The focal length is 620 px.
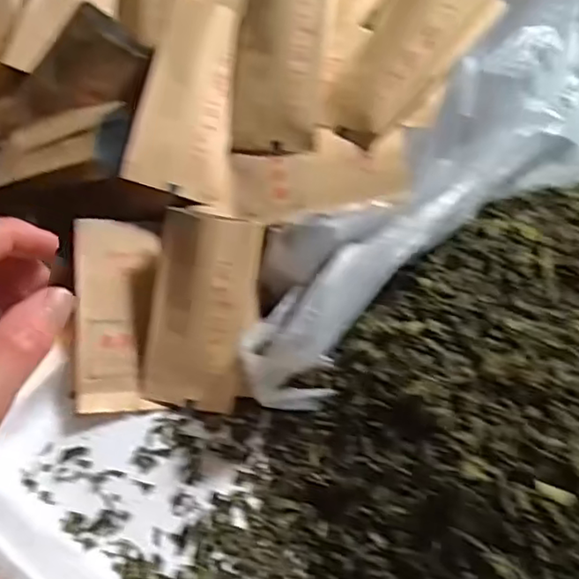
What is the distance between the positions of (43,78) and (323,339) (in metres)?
0.25

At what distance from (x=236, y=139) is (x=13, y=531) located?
0.24 metres

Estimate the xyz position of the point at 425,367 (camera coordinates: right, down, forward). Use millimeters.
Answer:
(67, 38, 309)

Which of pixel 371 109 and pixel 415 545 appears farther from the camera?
pixel 371 109

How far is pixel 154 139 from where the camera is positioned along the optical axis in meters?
0.34

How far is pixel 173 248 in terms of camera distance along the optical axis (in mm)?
335

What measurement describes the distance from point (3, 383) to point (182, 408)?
0.14 m

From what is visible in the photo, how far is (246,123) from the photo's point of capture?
0.35 meters

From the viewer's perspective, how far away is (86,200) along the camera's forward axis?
35.2 centimetres

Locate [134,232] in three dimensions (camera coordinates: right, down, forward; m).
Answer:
(-0.091, -0.033, 0.361)

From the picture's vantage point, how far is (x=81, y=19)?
0.36m

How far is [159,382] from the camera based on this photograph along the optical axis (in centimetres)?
35.3

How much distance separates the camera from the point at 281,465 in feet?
1.12

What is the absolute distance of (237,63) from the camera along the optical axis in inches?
14.06

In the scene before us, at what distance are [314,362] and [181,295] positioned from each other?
86 mm

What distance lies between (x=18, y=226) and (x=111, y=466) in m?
0.16

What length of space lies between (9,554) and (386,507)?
0.18m

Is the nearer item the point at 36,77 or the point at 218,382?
the point at 218,382

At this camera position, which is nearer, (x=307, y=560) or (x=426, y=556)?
(x=426, y=556)

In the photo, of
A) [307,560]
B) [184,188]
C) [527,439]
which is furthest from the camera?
[184,188]

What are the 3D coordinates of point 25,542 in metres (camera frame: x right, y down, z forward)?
(-0.133, 0.127, 0.307)

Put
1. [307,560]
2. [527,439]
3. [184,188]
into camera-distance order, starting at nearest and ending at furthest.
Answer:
1. [527,439]
2. [307,560]
3. [184,188]

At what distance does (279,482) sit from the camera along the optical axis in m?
0.34
